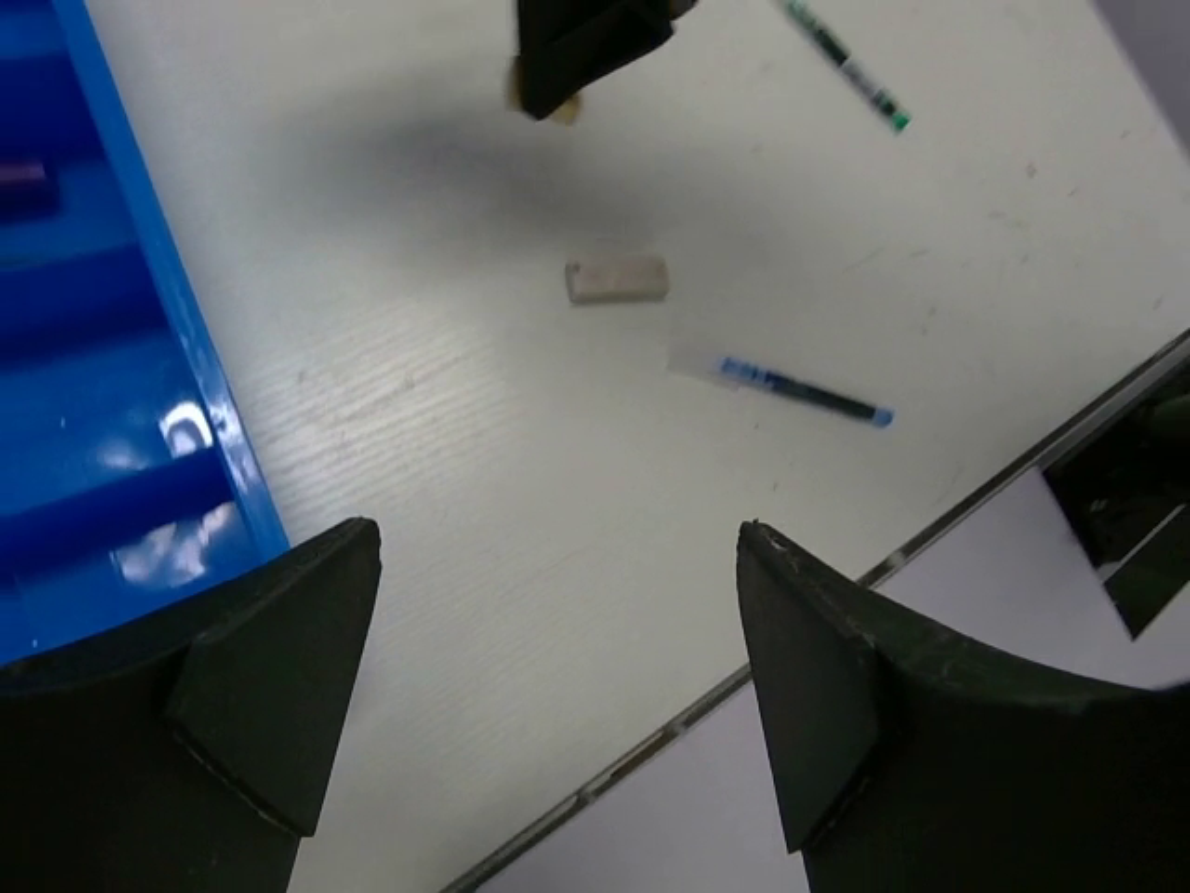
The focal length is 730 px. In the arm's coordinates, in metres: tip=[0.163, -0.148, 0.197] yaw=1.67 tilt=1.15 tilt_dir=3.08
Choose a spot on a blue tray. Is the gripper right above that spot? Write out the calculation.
Blue tray: pixel (134, 493)
Where the gripper would land: (427, 588)
Offset right in the picture ≈ -0.113 m
Offset up in the picture ≈ 0.028 m
Picture right, in the arm's axes = (cos(yaw), sin(yaw)) = (cos(1.67), sin(1.67)) = (-0.099, 0.995)
Picture up, in the arm's axes = (-sin(yaw), cos(yaw)) = (-0.995, -0.099)
Move = offset right · picture right + offset up · picture up = -0.113 · (-0.099, 0.995) + 0.028 · (-0.995, -0.099) = (-0.017, -0.115) m
Target = tip + move = (0.163, -0.148) + (-0.017, -0.115) = (0.146, -0.263) m
Distance to move = √((-0.017)² + (-0.115)²) = 0.116 m
Lined up (within 0.02 m)? 0.116 ≥ 0.02, so no
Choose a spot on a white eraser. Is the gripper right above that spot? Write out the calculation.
White eraser: pixel (629, 278)
Where the gripper would land: (427, 588)
Offset right in the picture ≈ 0.094 m
Offset up in the picture ≈ 0.163 m
Picture right, in the arm's axes = (cos(yaw), sin(yaw)) = (cos(1.67), sin(1.67)) = (-0.099, 0.995)
Picture up, in the arm's axes = (-sin(yaw), cos(yaw)) = (-0.995, -0.099)
Move = offset right · picture right + offset up · picture up = 0.094 · (-0.099, 0.995) + 0.163 · (-0.995, -0.099) = (-0.171, 0.077) m
Target = tip + move = (0.163, -0.148) + (-0.171, 0.077) = (-0.008, -0.071) m
Distance to move = √((-0.171)² + 0.077²) = 0.188 m
Lined up (within 0.02 m)? 0.188 ≥ 0.02, so no
